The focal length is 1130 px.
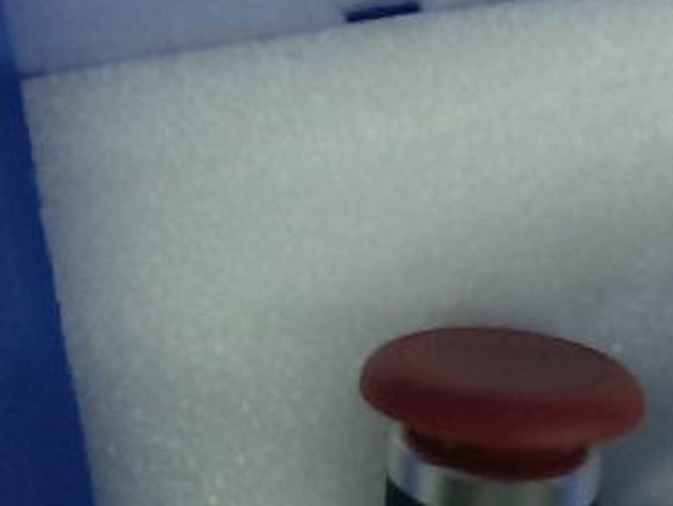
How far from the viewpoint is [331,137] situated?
172 mm

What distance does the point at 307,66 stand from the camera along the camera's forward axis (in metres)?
0.171

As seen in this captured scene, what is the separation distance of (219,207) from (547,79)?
0.054 metres

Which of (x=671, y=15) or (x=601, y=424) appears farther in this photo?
(x=671, y=15)

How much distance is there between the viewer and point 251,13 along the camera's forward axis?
0.134 m

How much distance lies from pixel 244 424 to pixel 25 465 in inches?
1.31

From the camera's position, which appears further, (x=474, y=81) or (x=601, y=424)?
(x=474, y=81)

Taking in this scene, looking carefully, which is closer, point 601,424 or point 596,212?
point 601,424

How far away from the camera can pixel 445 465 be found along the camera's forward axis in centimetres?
14.5

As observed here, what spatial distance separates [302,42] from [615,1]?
4.7 cm

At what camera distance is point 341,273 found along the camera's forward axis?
175 mm

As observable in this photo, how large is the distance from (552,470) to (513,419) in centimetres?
1.0

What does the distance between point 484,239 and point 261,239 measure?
0.035 meters

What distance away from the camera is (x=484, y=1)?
16.1 cm

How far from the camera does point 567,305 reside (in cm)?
17.3

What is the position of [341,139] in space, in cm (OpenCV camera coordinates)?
(0.1, -1.7, 17.2)

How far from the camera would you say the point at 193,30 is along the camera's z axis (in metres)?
0.144

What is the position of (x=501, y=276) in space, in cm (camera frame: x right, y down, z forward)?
(2.6, 0.4, 17.3)

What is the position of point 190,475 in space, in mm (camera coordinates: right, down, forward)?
(-23, 36, 182)

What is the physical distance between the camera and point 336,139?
0.565ft
